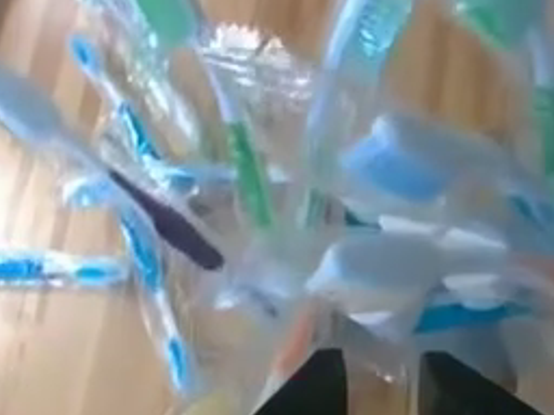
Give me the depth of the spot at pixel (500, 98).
The depth is 33.3 cm.
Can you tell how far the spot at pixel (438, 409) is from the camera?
The spot at pixel (438, 409) sits about 8.7 cm away.
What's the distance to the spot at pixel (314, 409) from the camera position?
Depth: 8.1 cm.
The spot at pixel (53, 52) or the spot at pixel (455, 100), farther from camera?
Probably the spot at pixel (53, 52).
